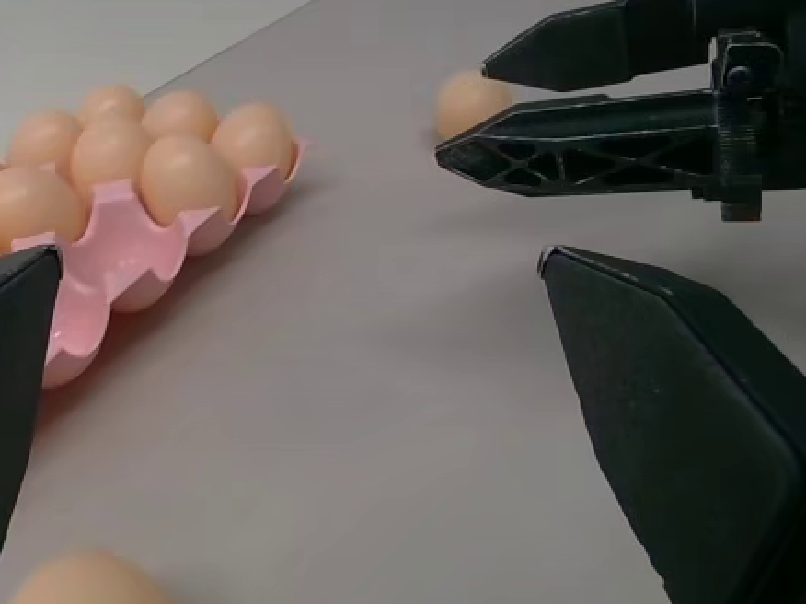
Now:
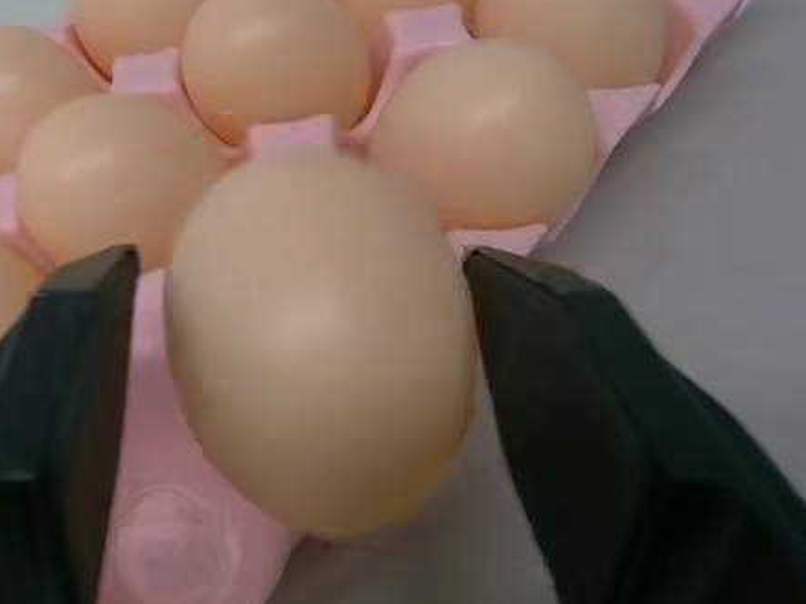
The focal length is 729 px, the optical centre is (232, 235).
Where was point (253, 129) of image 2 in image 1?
[13, 241]
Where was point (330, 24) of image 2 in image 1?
[58, 190]
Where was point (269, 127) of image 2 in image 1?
[22, 239]
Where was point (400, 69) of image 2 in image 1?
[97, 211]
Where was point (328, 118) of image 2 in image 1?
[54, 234]
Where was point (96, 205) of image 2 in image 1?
out of view
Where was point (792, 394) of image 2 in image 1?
[295, 349]
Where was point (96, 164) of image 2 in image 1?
out of view
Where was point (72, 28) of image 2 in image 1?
out of view
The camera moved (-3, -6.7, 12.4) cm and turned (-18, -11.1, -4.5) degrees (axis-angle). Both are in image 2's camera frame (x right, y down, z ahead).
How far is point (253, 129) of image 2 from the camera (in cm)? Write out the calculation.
In image 1: (13, 241)
Lens distortion: small
Without the rotation = (13, 241) rotated by (18, 11.1, 4.5) degrees = (163, -4)
Shift in y = -4 - 129 = -133 px
Pixels from centre = -4 - 235 = -239 px
Depth = (focal length * move down - pixels from centre * move ahead) / shift = (729 * (-6.7) - (-239) * 12.4) / (-133) = (-4884.3 - (-2963.6)) / (-133) = -1920.7 / (-133) = 14.4 cm
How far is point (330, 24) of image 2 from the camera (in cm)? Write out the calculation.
In image 1: (58, 190)
Lens distortion: small
Without the rotation = (58, 190) rotated by (18, 11.1, 4.5) degrees = (210, -57)
Shift in x = 210 - 330 = -120 px
Pixels from centre = 210 - 232 = -22 px
Depth = (focal length * move right - pixels from centre * move ahead) / shift = (729 * (-3) - (-22) * 12.4) / (-120) = (-2187 - (-272.8)) / (-120) = -1914.2 / (-120) = 16.0 cm
